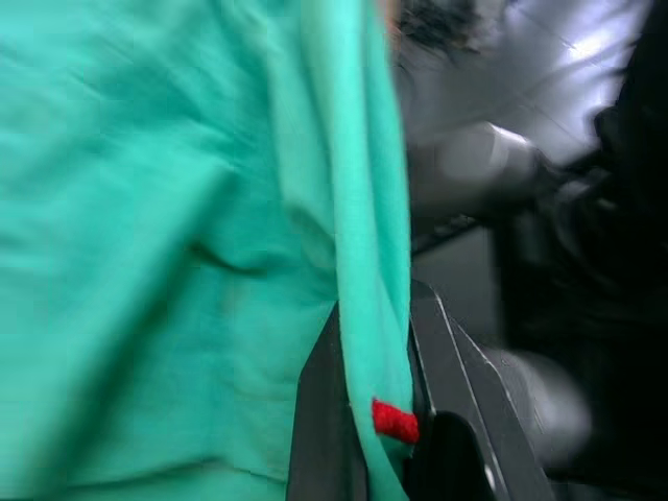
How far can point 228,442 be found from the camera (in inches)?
3.74

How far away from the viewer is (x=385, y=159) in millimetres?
78

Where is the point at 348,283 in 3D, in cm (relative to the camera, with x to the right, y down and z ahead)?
(0.2, 0.5, 6.7)

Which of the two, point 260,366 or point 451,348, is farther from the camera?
point 260,366

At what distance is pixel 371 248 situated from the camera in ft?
0.23

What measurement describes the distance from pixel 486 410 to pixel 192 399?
0.07m

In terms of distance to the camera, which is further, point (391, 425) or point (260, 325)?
point (260, 325)

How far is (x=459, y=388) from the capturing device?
64 millimetres

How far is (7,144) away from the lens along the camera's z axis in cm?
13.3

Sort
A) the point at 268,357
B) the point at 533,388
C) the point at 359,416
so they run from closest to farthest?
the point at 359,416
the point at 268,357
the point at 533,388

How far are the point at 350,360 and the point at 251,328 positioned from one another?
4.7 centimetres

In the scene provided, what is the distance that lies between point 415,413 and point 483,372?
0.01 meters

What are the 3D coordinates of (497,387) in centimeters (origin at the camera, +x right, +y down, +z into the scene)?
(2.6, 2.2, 6.5)

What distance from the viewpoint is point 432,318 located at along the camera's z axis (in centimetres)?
7.4

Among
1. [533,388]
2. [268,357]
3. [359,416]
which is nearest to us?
[359,416]

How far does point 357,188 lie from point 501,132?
37.7 centimetres

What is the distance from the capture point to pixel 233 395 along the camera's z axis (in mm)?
99

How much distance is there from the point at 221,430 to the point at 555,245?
34.6 centimetres

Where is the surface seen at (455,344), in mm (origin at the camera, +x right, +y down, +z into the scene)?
(21, 16, 70)

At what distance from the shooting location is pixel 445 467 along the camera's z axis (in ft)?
0.20

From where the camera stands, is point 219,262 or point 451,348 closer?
point 451,348

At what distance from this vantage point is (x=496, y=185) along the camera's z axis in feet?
1.29
